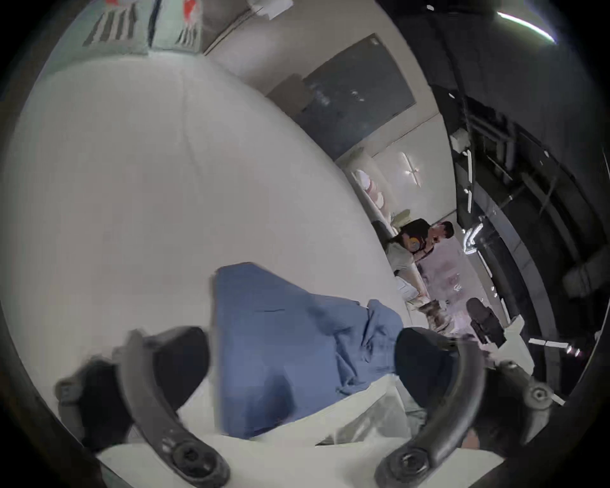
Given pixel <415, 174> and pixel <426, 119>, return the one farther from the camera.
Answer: Pixel <415, 174>.
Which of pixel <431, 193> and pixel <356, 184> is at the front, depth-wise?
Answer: Pixel <356, 184>.
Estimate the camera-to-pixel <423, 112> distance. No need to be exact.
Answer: 2.3 metres.
